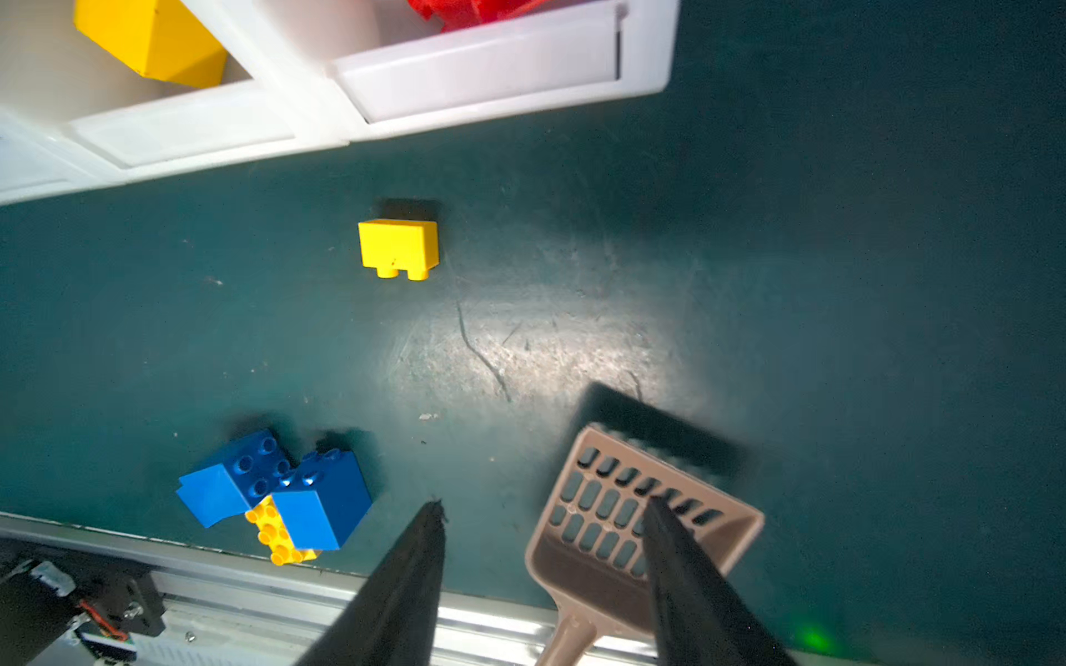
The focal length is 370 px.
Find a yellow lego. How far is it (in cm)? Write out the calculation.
Location: (397, 243)
Opposite edges: (361, 248), (438, 251)
Span in the image = sqrt((438 - 361)^2 + (251 - 248)^2) = 77 px
Actual span: about 3.5 cm
Depth = focal length * actual span / span in the image = 370 * 3.5 / 77 = 16.8 cm
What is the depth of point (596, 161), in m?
0.157
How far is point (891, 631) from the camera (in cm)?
19.8
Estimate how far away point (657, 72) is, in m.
0.116
